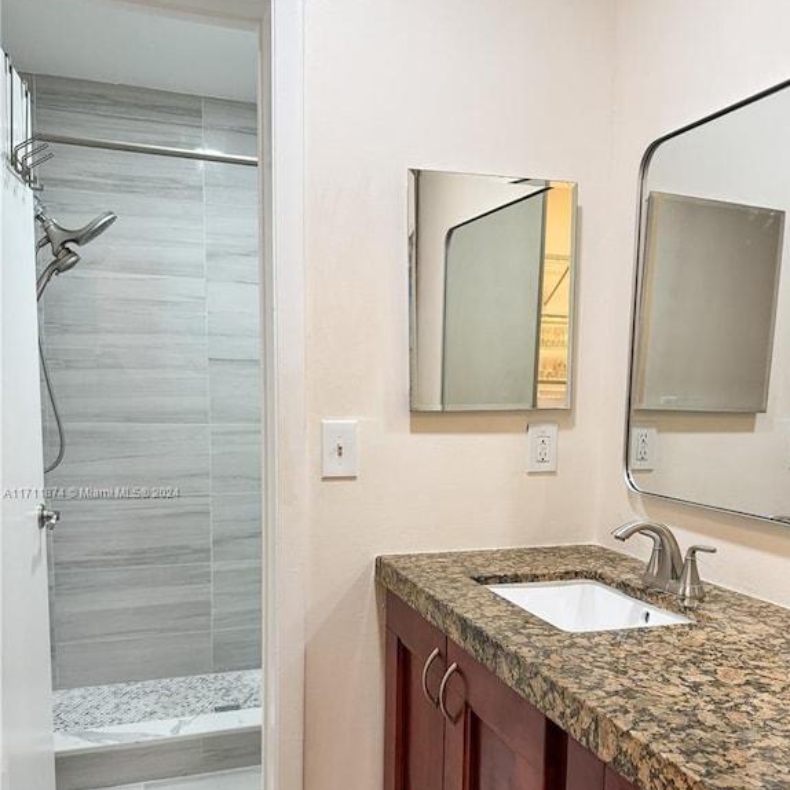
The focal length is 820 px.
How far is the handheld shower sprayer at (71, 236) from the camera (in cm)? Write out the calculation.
Edges: (35, 218), (116, 221)
Physical size ≈ 27.1 cm
Size in pixels = √((116 - 35)² + (221 - 218)²) = 81 px
Depth = focal length · physical size / size in pixels = 820 · 27.1 / 81 = 274.3 cm
